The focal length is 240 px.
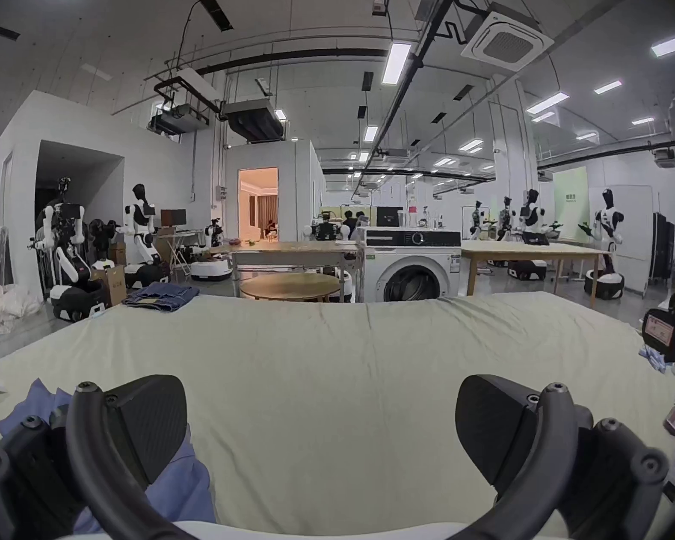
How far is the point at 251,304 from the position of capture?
0.902m

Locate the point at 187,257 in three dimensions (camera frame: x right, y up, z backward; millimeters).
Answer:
(-2680, 196, -3807)

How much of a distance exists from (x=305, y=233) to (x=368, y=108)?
7.354 m

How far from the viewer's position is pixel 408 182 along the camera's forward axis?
745.1 cm

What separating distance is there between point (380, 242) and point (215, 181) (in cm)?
559.3

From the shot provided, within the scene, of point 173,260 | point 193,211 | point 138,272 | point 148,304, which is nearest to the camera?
point 148,304

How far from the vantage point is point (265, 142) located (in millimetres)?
5721

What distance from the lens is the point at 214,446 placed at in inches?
10.13

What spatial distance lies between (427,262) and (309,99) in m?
8.011

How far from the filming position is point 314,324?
737mm

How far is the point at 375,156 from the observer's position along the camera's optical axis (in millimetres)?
7667

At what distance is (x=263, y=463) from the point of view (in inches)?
9.74

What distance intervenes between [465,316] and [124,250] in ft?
16.765

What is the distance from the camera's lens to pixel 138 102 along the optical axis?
366.5 cm

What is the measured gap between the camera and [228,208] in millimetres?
5974

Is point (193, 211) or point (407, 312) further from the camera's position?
point (193, 211)

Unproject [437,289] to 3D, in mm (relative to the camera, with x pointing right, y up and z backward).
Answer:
(600, -120, -1384)

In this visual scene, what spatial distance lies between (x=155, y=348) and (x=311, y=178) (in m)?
6.222

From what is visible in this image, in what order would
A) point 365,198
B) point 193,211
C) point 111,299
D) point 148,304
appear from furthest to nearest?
point 365,198 > point 193,211 > point 111,299 > point 148,304

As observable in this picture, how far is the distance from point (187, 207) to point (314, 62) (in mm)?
5058

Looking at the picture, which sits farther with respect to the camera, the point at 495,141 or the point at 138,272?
the point at 495,141

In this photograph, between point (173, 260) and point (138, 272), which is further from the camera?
point (173, 260)

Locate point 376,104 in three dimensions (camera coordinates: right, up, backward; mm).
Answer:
(1498, 5815, -7281)
